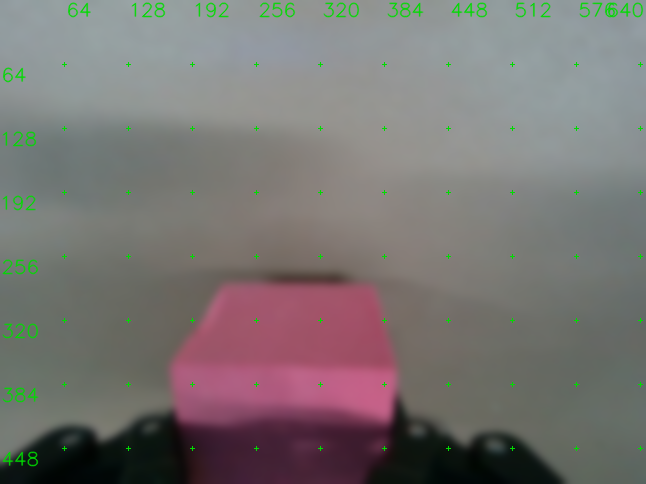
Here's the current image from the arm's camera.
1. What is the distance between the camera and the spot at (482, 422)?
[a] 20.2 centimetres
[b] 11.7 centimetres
[a] 20.2 centimetres
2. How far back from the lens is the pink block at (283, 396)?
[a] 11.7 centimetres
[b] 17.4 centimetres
[a] 11.7 centimetres
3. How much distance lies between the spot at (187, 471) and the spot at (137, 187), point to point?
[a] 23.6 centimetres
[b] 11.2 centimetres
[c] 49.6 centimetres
[b] 11.2 centimetres
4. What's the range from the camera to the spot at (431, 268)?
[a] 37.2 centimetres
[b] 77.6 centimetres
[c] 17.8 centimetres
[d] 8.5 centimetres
[c] 17.8 centimetres
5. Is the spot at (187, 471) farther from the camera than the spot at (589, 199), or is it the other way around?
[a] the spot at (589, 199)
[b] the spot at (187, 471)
[a] the spot at (589, 199)
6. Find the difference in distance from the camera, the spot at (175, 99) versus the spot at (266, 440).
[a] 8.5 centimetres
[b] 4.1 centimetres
[b] 4.1 centimetres
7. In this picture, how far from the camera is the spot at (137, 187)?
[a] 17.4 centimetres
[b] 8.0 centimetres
[a] 17.4 centimetres
